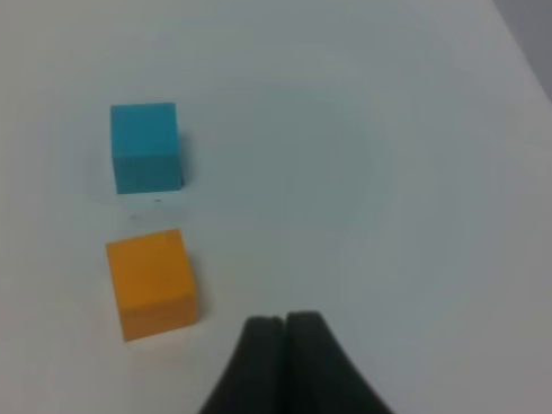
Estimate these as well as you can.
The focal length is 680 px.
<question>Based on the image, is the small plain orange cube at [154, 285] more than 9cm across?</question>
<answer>no</answer>
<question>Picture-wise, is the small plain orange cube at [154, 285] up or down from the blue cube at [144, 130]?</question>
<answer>down</answer>
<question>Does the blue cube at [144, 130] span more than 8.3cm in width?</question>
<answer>no</answer>
